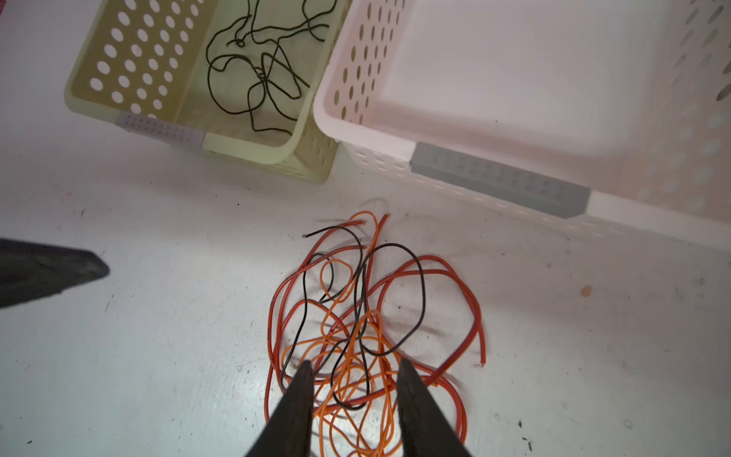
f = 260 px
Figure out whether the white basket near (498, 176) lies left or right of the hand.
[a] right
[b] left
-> [a] right
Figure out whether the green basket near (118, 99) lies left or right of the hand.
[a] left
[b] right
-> [a] left
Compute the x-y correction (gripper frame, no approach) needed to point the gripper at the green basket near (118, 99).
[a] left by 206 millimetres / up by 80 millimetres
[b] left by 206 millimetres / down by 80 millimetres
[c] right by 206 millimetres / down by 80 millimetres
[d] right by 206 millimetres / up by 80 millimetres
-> [a] left by 206 millimetres / up by 80 millimetres
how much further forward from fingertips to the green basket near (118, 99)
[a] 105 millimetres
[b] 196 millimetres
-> [b] 196 millimetres
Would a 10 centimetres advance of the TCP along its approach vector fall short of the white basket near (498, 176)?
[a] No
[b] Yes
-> [a] No
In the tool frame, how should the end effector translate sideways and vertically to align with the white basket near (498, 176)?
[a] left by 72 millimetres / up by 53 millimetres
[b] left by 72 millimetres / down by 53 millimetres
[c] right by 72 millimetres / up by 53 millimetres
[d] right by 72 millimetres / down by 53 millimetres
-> [c] right by 72 millimetres / up by 53 millimetres
